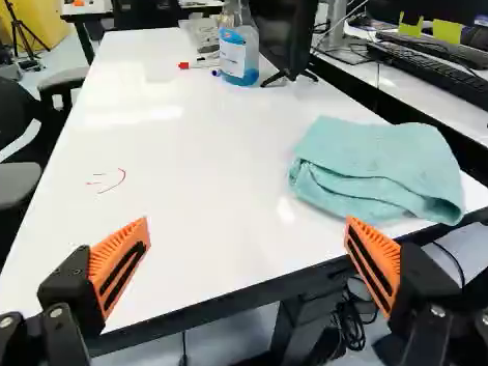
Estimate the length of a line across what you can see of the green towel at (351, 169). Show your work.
Real span: about 22.0 cm
Edges: (290, 165), (460, 177)
Apparent span = sqrt((460 - 290)^2 + (177 - 165)^2) = 170 px
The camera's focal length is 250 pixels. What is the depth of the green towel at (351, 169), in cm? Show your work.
Depth = focal length * real span / apparent span = 250 * 22.0 / 170 = 32.4 cm
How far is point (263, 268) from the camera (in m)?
0.25
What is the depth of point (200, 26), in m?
1.00
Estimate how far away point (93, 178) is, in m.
0.35
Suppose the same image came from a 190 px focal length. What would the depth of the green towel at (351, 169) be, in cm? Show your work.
Depth = focal length * real span / apparent span = 190 * 22.0 / 170 = 24.6 cm
